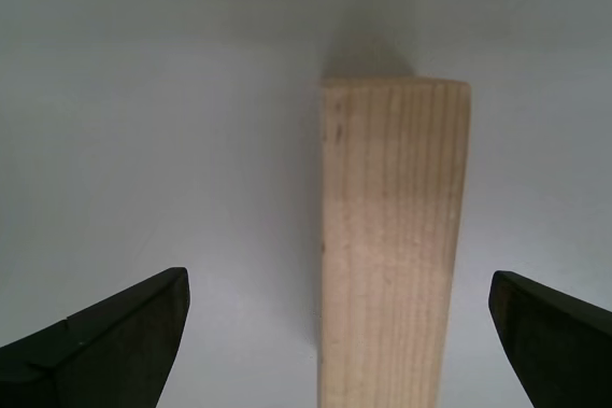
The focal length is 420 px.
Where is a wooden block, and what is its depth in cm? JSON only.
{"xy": [396, 132], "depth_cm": 9.7}
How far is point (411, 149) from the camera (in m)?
0.098
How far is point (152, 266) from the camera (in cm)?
18.3
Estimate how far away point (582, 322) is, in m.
0.077
